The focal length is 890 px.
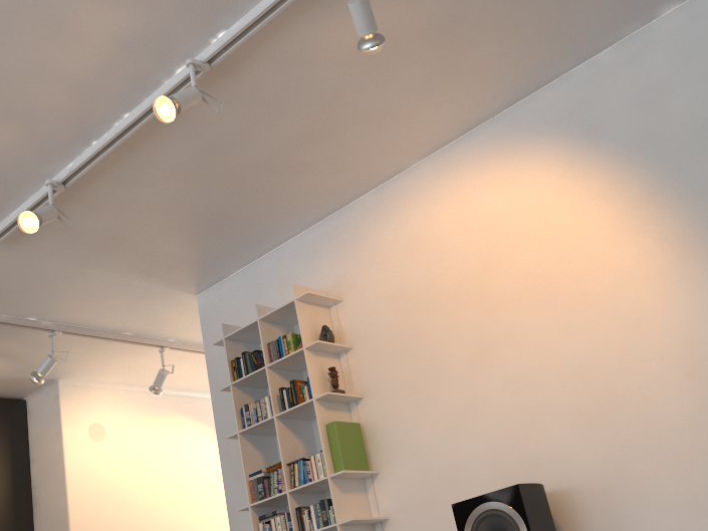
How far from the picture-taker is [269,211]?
3.97 metres

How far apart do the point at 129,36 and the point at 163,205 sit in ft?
3.56

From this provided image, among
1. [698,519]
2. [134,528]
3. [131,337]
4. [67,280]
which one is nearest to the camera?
[698,519]

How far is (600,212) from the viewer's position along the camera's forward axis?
325 cm

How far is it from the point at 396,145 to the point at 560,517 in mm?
1583

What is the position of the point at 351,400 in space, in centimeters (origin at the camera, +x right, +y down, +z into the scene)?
(-1, 58, 379)

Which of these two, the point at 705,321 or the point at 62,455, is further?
the point at 62,455

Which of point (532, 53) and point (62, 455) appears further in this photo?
point (62, 455)

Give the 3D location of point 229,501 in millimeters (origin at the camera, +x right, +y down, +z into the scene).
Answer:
(-597, 1132, 4216)

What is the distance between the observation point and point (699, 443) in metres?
2.87

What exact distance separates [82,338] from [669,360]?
3181 millimetres

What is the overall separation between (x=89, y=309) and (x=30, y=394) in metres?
1.35

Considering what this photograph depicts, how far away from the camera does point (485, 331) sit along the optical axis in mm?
3465

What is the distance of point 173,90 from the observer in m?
3.02

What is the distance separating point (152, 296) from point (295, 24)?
83.2 inches

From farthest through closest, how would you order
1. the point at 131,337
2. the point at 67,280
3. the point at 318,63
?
the point at 131,337, the point at 67,280, the point at 318,63

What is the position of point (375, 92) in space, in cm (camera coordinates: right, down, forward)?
(8, -64, 330)

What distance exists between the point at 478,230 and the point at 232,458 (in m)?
1.67

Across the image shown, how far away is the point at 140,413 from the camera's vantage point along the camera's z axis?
576 cm

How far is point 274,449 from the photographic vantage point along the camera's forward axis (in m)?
4.06

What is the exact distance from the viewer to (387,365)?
375cm

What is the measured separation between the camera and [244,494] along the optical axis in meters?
4.16

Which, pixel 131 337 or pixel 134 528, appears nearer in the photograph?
pixel 131 337
